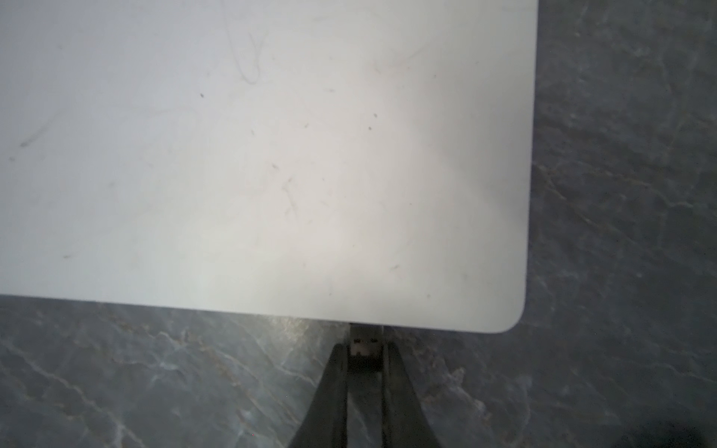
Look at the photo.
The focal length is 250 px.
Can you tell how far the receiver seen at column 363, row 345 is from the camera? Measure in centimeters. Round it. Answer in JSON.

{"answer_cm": 9}

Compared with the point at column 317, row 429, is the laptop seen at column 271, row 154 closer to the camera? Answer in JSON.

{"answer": false}

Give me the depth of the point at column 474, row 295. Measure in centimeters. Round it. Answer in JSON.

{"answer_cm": 9}

